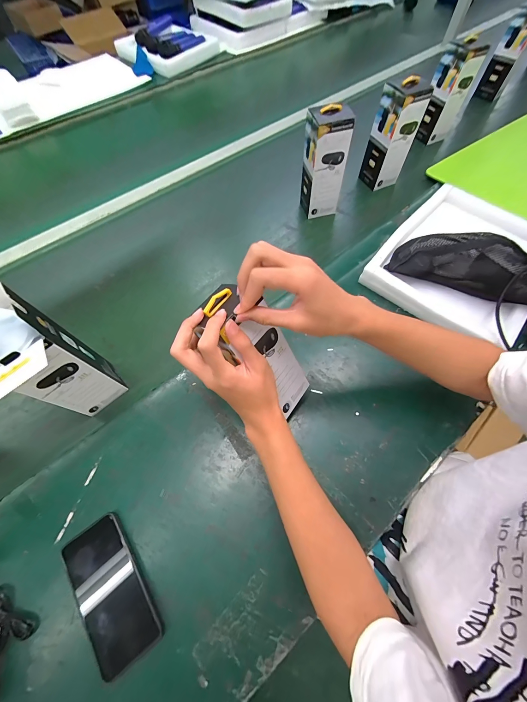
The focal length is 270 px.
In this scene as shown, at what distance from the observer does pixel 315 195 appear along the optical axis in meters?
0.632

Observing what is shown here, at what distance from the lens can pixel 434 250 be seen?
523mm

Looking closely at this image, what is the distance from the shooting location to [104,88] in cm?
112.5

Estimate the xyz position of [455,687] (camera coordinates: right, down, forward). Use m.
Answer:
(0.145, 0.255, 0.201)

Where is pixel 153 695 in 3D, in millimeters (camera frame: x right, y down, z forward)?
(-126, 394, 304)

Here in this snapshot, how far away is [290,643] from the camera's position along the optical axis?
328 mm

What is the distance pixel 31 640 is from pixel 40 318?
40.1cm

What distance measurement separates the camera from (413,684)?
20.9cm

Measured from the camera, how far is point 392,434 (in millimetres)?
439

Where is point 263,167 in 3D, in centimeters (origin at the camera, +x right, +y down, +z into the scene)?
(-0.1, -54.2, 78.6)

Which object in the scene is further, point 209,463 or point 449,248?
point 449,248

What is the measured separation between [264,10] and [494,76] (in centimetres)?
108.0

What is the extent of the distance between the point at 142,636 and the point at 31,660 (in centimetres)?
13.8

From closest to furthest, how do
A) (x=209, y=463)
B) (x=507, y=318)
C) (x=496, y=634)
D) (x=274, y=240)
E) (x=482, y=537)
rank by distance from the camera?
(x=496, y=634)
(x=482, y=537)
(x=209, y=463)
(x=507, y=318)
(x=274, y=240)

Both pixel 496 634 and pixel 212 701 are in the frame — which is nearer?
pixel 496 634

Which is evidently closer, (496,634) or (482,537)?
(496,634)

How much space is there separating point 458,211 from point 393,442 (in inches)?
23.14

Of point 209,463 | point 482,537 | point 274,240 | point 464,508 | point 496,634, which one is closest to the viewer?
point 496,634

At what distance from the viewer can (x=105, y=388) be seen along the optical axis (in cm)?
43.8

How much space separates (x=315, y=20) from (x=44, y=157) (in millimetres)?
1636

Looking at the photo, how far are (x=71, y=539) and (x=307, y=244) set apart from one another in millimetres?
698

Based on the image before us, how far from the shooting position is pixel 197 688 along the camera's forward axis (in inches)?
12.18

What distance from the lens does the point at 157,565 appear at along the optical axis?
0.364 meters
